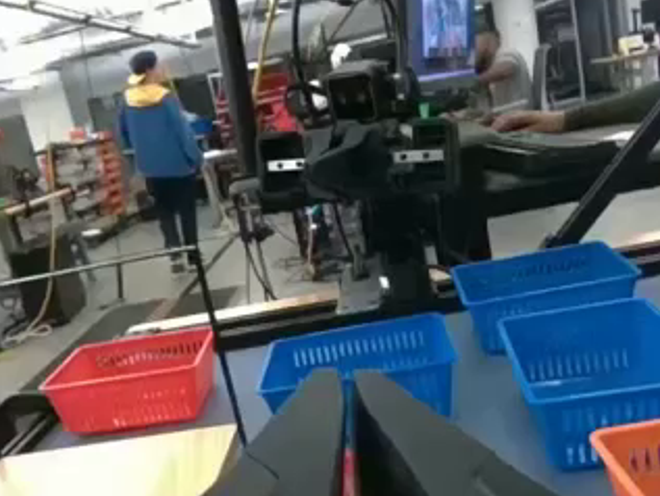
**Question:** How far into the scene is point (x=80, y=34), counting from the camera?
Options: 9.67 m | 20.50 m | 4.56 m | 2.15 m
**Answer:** 4.56 m

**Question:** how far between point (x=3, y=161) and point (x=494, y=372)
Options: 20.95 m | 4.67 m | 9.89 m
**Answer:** 4.67 m

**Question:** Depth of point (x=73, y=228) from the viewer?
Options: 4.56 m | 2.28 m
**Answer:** 4.56 m

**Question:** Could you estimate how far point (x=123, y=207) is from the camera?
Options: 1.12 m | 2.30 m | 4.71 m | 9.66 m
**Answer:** 4.71 m

